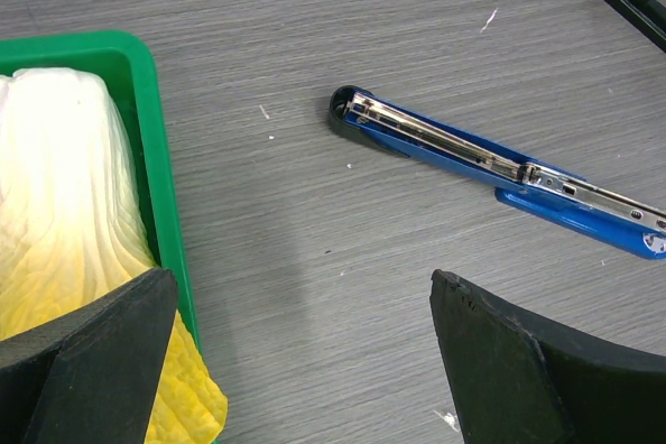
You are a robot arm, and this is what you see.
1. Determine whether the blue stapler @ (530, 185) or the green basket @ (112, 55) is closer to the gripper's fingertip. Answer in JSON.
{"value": "green basket"}
